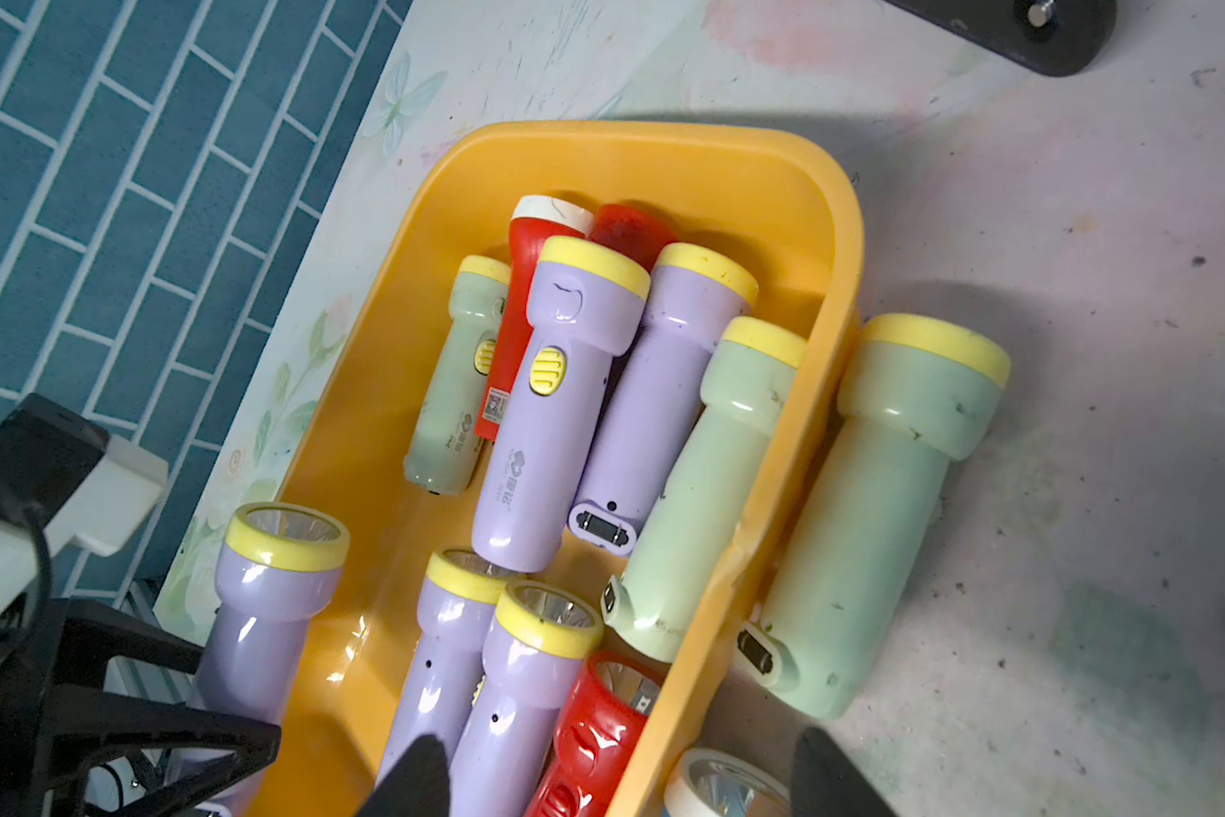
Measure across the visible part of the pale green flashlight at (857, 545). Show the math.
Physical span ≈ 11.8 cm
Endpoints: (793, 706), (948, 323)
Apparent span = √((948 − 793)² + (706 − 323)²) = 413 px
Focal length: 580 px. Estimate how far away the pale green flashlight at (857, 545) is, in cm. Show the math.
Distance from the camera = focal length × physical span ÷ apparent span = 580 × 11.8 ÷ 413 = 16.6 cm
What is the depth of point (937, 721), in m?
0.184
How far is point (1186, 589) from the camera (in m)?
0.161
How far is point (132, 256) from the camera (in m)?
0.509
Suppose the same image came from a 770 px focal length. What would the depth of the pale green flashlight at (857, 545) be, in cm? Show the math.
Distance from the camera = focal length × physical span ÷ apparent span = 770 × 11.8 ÷ 413 = 22.0 cm
